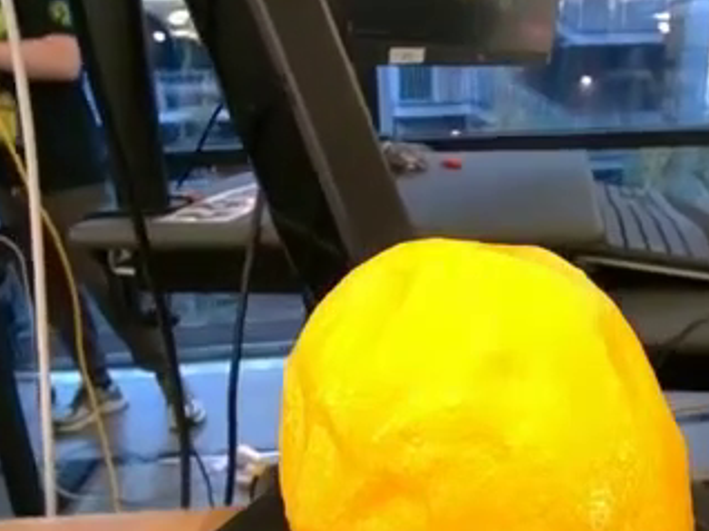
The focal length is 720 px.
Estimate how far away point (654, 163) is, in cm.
290.0
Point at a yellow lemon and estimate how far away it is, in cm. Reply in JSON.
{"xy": [487, 458], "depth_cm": 7.5}
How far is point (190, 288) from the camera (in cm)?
65.1
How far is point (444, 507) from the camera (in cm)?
7.5
